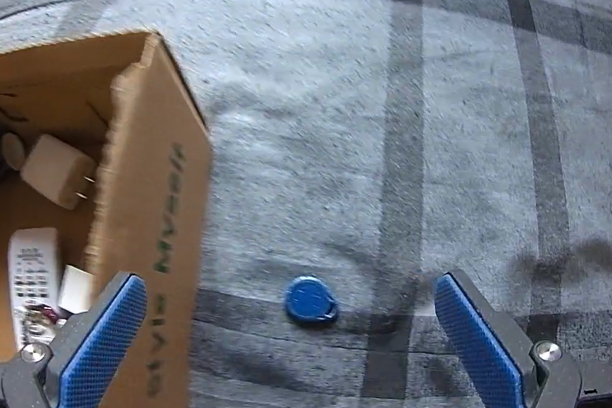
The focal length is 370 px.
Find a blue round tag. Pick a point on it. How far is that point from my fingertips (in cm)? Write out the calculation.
Where the fingertips would meet: at (296, 271), depth ≈ 12.9 cm
Blue round tag: at (310, 301), depth ≈ 21.0 cm
Forward = object depth − fingertip depth = 21.0 − 12.9 = 8.1 cm
Right of the fingertips ≈ 0.9 cm
Down from the fingertips ≈ 4.2 cm
Total distance = √(forward² + right² + down²) = √(8.1² + 0.9² + 4.2²) = 9.2 cm
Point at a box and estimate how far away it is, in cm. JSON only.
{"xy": [157, 210], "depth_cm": 15.9}
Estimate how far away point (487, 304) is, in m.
0.09
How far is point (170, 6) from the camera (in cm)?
29.5
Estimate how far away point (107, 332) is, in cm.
8.4
